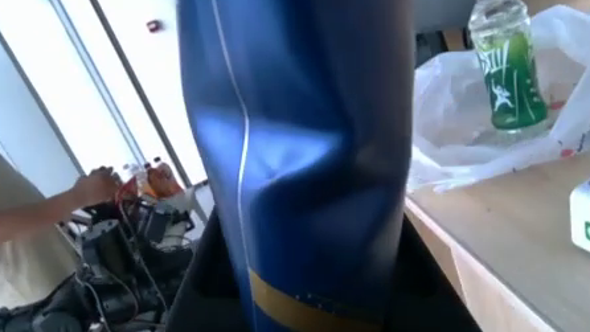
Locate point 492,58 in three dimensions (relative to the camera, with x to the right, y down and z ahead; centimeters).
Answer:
(28.4, -15.4, 65.1)

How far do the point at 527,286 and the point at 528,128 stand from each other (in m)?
0.335

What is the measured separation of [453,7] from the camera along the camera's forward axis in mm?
1167

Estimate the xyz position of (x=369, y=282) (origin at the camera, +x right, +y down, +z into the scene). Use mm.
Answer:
(11, 17, 65)

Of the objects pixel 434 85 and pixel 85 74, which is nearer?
pixel 434 85

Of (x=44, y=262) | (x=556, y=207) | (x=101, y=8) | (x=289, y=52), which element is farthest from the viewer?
(x=101, y=8)

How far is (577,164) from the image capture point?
55.5 centimetres

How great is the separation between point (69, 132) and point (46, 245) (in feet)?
8.742

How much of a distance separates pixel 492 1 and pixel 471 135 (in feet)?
0.689

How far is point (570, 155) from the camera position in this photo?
56.2 centimetres

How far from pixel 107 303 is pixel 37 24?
3636 mm

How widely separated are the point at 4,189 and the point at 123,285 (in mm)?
1032

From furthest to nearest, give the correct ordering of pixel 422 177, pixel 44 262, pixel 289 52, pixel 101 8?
pixel 101 8 → pixel 44 262 → pixel 422 177 → pixel 289 52

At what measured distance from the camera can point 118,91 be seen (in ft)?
11.787

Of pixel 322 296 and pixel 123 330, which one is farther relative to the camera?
pixel 123 330

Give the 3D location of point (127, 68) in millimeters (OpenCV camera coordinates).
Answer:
(-1370, -802, 3540)

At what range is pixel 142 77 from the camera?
357.9 cm

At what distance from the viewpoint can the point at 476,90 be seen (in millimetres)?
736

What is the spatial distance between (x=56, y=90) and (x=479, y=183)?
12.260 feet

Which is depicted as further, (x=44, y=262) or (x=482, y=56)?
(x=44, y=262)

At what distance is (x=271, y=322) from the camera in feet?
0.217

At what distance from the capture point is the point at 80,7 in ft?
11.159

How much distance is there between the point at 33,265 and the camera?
124.1 cm
